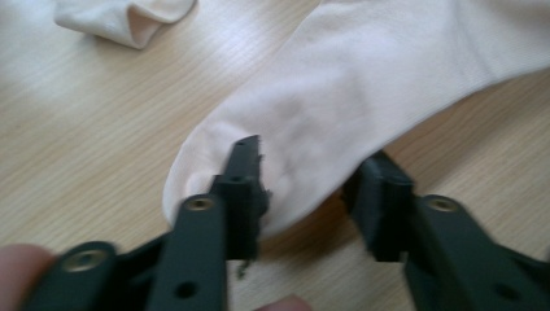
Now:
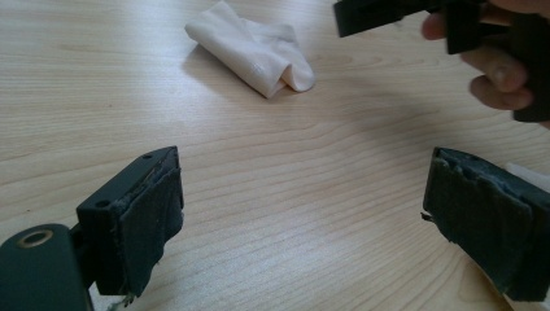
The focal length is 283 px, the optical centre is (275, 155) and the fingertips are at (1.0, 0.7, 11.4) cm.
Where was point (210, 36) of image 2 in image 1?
[71, 19]
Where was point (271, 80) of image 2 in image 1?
[125, 32]
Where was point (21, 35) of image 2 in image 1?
out of view
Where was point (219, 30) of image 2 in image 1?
[77, 8]
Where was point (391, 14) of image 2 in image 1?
out of view
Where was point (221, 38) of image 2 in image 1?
[78, 15]
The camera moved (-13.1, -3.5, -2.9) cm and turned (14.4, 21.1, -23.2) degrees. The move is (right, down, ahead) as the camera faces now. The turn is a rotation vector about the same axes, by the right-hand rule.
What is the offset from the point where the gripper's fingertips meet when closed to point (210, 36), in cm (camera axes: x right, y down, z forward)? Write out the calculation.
Match in image 1: (71, 19)
Lens distortion: small
Without the rotation = (71, 19) rotated by (-14.4, -21.1, 23.2) degrees = (-12, -38)
Parallax in x = -12 - 210 = -222 px
Pixels from centre = -12 - 275 = -287 px
Depth = (focal length * move right - pixels from centre * move ahead) / parallax = (283 * (-13.1) - (-287) * (-2.9)) / (-222) = (-3707.3 - 832.3) / (-222) = -4539.6 / (-222) = 20.4 cm
Right of the camera = (x - centre x) * depth / focal length = (210 - 275) * 20.4 / 283 = -4.7 cm
Down from the camera = (y - centre y) * depth / focal length = (36 - 155) * 20.4 / 283 = -8.6 cm
Offset = (right, down, depth) - fingertips = (-4.7, -8.6, 20.4) - (1.0, 0.7, 11.4) = (-5.7, -9.3, 9.0) cm
If I closed now, would that point be between the fingertips? no
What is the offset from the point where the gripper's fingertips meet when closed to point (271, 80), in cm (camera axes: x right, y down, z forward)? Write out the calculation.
Match in image 1: (125, 32)
Lens distortion: small
Without the rotation = (125, 32) rotated by (-14.4, -21.1, 23.2) degrees = (49, 11)
Parallax in x = 49 - 271 = -222 px
Pixels from centre = 49 - 275 = -226 px
Depth = (focal length * move right - pixels from centre * move ahead) / parallax = (283 * (-13.1) - (-226) * (-2.9)) / (-222) = (-3707.3 - 655.4) / (-222) = -4362.7 / (-222) = 19.7 cm
Right of the camera = (x - centre x) * depth / focal length = (271 - 275) * 19.7 / 283 = -0.3 cm
Down from the camera = (y - centre y) * depth / focal length = (80 - 155) * 19.7 / 283 = -5.2 cm
Offset = (right, down, depth) - fingertips = (-0.3, -5.2, 19.7) - (1.0, 0.7, 11.4) = (-1.3, -5.9, 8.3) cm
If I closed now, would that point be between the fingertips? no
